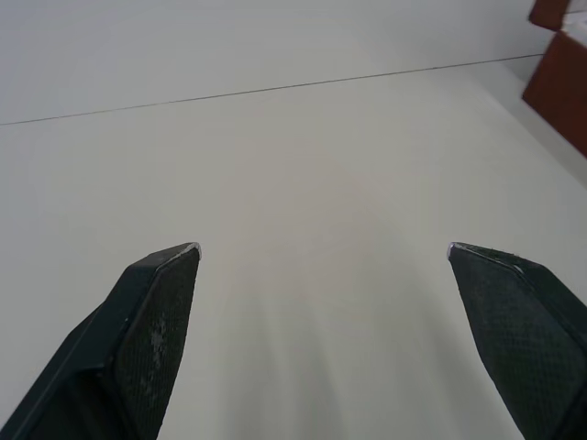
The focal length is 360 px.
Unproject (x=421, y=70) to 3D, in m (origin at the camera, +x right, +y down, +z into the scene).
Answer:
(0.108, -0.122, 0.307)

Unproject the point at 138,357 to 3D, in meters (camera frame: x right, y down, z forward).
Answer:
(-0.027, 0.024, 0.062)

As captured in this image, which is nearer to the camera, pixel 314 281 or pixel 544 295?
pixel 544 295

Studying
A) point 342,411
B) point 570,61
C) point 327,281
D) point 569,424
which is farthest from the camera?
point 570,61

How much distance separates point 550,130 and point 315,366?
0.236m

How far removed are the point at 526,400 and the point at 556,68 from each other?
0.849ft

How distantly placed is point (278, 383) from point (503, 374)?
0.308ft

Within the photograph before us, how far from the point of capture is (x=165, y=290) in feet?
0.242

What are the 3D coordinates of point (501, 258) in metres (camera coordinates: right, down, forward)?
(0.045, 0.009, 0.079)

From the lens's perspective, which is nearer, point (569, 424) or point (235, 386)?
point (569, 424)

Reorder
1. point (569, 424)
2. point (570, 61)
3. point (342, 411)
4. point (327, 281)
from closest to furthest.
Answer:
1. point (569, 424)
2. point (342, 411)
3. point (327, 281)
4. point (570, 61)

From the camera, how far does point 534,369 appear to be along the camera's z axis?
66mm

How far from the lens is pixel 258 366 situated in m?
0.150

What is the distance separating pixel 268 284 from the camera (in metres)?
0.173

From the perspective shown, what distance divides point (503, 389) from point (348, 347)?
3.35 inches

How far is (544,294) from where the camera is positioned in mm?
65

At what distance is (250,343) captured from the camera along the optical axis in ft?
0.511

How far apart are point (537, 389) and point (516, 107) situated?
10.55 inches

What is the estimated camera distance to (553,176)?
0.227m

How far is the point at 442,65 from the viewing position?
0.309 m

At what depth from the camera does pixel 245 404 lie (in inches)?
5.50

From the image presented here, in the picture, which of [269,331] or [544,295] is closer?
[544,295]

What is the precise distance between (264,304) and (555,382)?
0.398 feet
